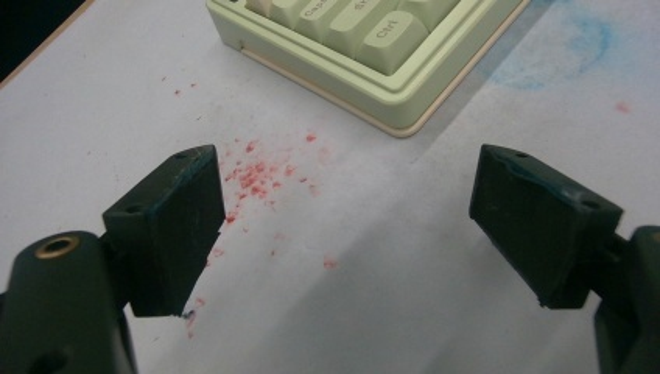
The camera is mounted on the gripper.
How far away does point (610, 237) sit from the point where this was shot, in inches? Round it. approx. 3 inches
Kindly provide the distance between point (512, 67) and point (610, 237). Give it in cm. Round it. approx. 8 centimetres
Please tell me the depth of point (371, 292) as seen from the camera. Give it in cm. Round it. approx. 11 centimetres
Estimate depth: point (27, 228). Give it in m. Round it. approx. 0.21 metres
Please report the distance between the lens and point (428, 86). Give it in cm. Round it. approx. 12 centimetres
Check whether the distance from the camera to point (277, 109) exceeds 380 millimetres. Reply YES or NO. NO
